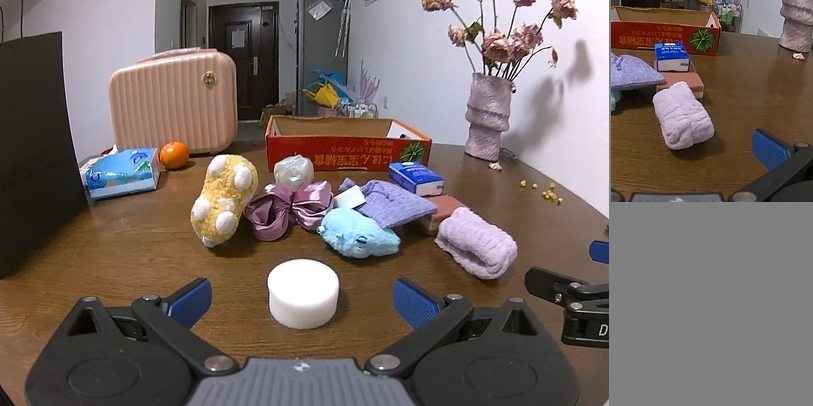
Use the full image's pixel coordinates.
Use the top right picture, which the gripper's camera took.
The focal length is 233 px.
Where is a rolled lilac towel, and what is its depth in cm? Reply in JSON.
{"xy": [682, 115], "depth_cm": 24.3}
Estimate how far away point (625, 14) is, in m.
0.738
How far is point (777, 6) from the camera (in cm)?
129.9
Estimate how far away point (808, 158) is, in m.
0.075
